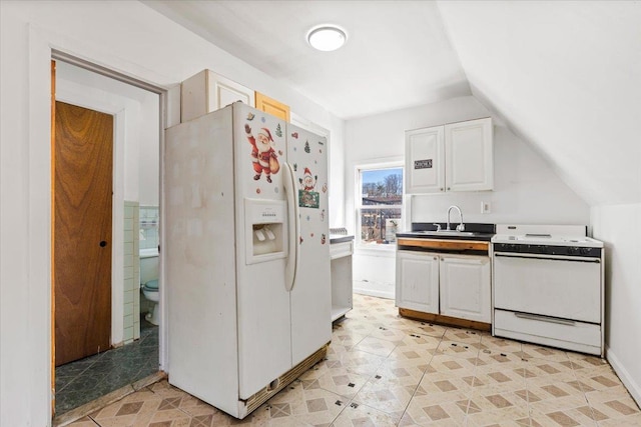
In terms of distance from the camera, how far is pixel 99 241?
2535 millimetres

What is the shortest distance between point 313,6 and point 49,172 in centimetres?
190

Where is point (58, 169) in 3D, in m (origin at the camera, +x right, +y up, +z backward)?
(-2.04, 0.34, -2.30)

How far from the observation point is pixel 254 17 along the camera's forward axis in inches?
84.0

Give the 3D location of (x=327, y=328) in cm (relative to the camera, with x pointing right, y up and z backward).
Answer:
(5, -91, -233)

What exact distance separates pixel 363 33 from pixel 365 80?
86cm

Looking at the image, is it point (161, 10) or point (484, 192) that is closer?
point (161, 10)

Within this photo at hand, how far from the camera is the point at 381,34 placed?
234cm

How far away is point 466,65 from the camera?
8.71ft

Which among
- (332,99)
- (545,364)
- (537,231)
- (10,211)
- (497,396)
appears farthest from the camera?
(332,99)

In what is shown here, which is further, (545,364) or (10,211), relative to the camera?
(545,364)

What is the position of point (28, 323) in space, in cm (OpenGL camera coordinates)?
(-149, -56, -150)

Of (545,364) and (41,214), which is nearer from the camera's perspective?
(41,214)

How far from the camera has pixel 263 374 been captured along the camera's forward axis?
1.74m

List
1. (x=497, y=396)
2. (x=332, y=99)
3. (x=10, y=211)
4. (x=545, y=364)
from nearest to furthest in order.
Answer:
(x=10, y=211) < (x=497, y=396) < (x=545, y=364) < (x=332, y=99)

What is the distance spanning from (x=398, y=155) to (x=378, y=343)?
248 cm

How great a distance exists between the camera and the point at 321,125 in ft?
12.9

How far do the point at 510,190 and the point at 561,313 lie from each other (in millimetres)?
1405

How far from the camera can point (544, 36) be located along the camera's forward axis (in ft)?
4.59

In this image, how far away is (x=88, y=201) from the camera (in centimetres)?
247

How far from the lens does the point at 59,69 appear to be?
2354mm

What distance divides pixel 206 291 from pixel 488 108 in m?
3.53

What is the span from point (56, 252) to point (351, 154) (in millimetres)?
3513
